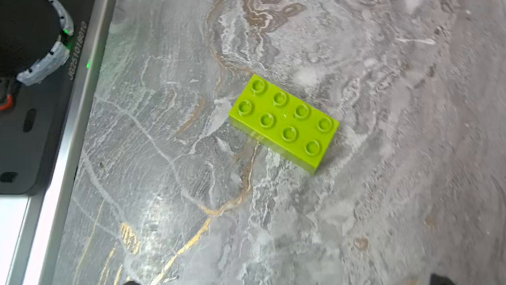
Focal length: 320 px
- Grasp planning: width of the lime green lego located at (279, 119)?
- About 3.3 cm, judging by the image.
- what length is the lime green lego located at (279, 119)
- Somewhere around 6.2 cm.
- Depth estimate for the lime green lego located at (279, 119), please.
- Roughly 19.5 cm.
